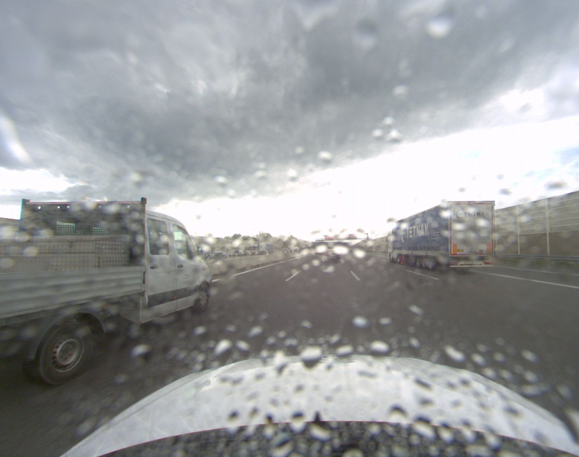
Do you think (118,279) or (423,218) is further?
(423,218)

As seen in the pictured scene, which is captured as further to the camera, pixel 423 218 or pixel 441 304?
pixel 423 218

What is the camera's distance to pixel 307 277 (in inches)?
600

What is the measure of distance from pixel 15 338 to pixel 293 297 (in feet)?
20.7

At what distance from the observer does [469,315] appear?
5728 millimetres

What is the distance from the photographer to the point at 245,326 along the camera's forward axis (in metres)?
5.83

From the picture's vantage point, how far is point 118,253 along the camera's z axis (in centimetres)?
462

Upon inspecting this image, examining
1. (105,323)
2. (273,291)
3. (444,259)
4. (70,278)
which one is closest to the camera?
(70,278)

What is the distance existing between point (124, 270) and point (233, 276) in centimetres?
1261

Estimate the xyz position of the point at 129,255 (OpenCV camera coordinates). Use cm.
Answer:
(-243, 43, 484)

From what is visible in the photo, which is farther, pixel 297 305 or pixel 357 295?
pixel 357 295

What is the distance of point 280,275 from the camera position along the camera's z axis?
1694 centimetres

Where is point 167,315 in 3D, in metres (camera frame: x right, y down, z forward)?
(-2.24, 1.64, 5.72)

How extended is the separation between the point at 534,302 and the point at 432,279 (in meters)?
5.66

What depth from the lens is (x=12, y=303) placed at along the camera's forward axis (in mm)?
3134

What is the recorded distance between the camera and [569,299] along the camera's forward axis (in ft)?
23.2

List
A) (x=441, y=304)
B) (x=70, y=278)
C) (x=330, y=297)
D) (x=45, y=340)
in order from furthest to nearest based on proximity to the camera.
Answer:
(x=330, y=297) → (x=441, y=304) → (x=70, y=278) → (x=45, y=340)

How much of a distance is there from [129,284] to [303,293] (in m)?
5.79

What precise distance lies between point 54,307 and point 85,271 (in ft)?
1.84

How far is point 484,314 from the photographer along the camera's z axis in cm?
579

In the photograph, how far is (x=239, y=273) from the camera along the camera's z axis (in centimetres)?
1860

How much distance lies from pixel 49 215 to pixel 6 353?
4.83ft

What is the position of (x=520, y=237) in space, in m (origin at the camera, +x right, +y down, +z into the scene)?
(23.45, 0.82, 26.59)
